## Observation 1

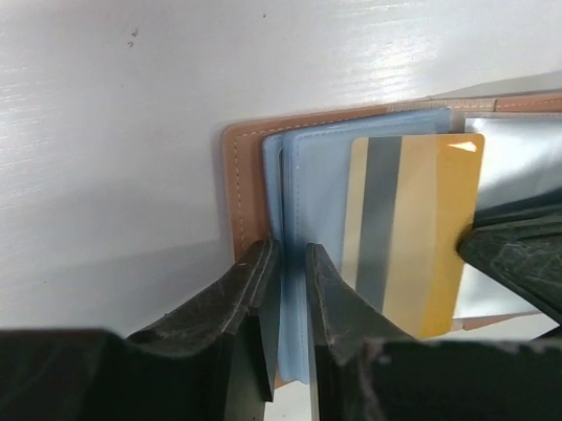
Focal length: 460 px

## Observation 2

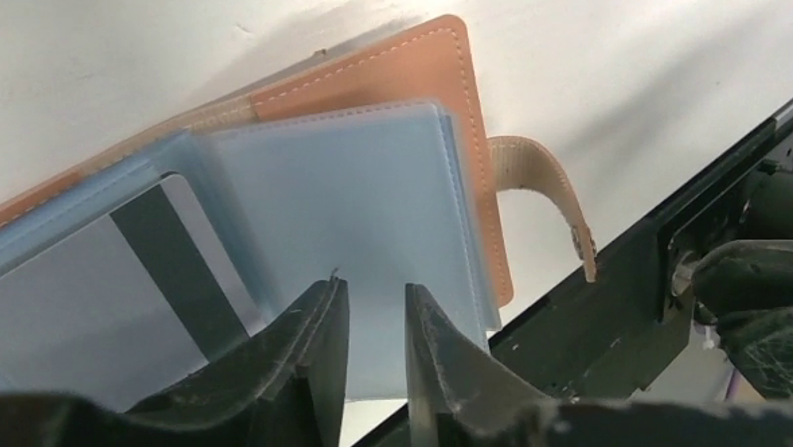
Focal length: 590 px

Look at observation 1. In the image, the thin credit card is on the right.
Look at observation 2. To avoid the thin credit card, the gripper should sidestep right.
